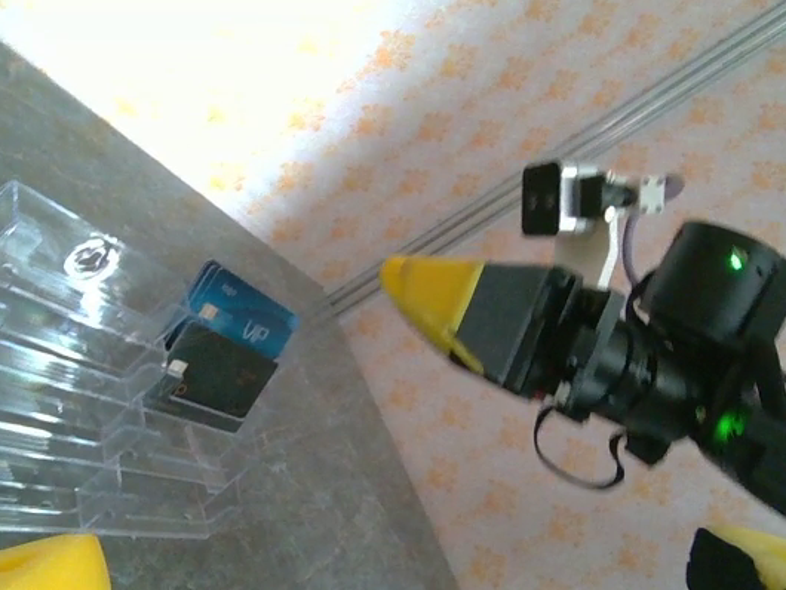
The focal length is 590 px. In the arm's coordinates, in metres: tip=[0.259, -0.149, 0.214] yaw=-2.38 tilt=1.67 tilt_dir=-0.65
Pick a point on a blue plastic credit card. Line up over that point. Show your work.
Blue plastic credit card: pixel (240, 316)
Going straight down, the gripper lands: below the image
Gap right in the image ~ -0.039 m
Gap up in the image ~ 0.265 m
Image right, in the arm's axes = (cos(yaw), sin(yaw)) = (cos(-2.38), sin(-2.38)) = (-0.724, -0.690)
Image up, in the arm's axes = (-sin(yaw), cos(yaw)) = (0.690, -0.724)
Move = gap right * image right + gap up * image up = -0.039 * (-0.724, -0.690) + 0.265 * (0.690, -0.724) = (0.211, -0.165) m
Target = tip + move = (0.259, -0.149) + (0.211, -0.165) = (0.470, -0.314) m
Length of the move = sqrt(0.211**2 + (-0.165)**2) = 0.268 m
Lined up before the move (within 0.02 m)? 0.268 >= 0.02, so no
